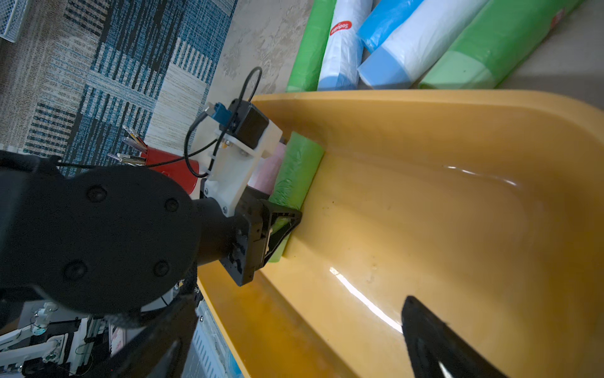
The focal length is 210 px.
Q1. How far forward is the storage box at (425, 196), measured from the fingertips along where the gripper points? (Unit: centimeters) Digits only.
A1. 10.1

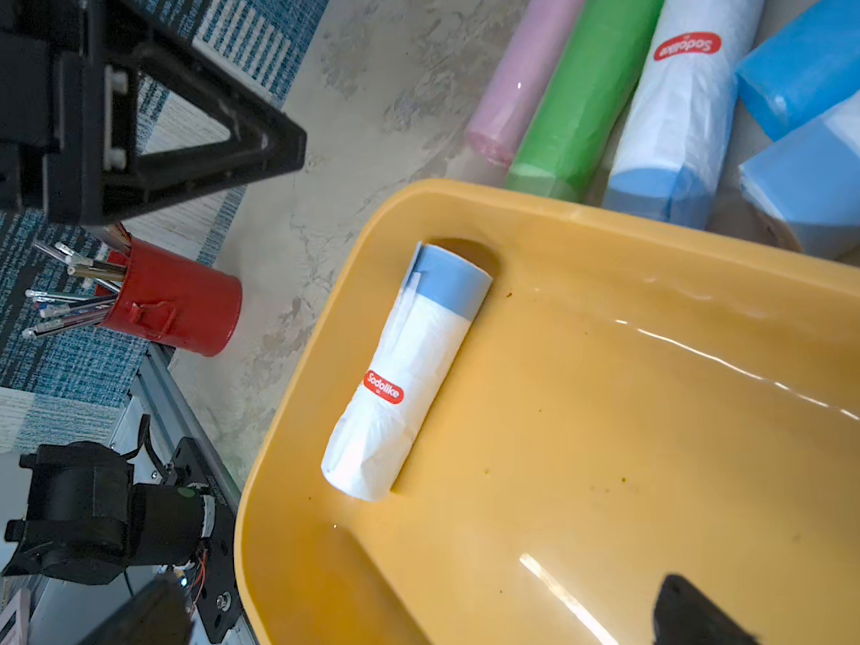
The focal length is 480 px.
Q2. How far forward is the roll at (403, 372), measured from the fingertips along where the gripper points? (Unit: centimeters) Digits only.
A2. 18.1

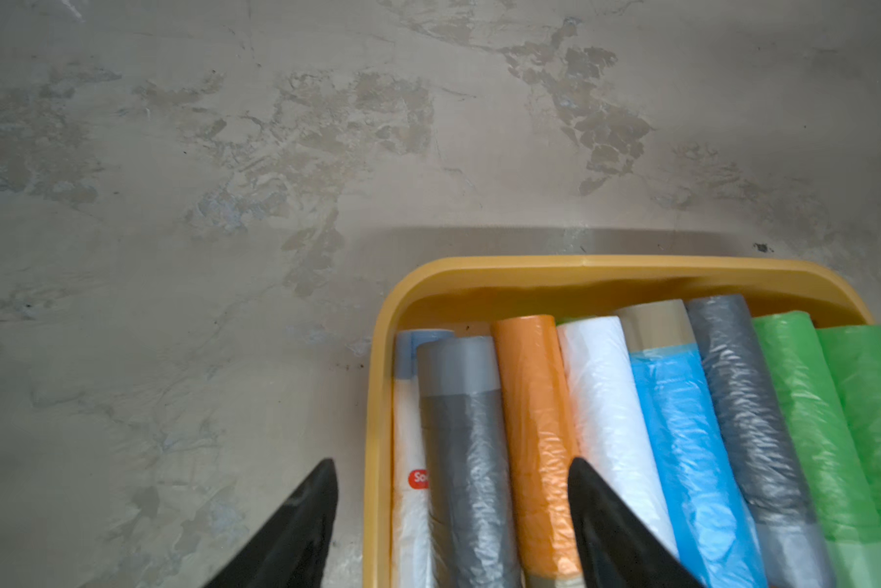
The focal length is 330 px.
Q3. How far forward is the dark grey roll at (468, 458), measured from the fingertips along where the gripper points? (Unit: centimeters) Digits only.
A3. 5.3

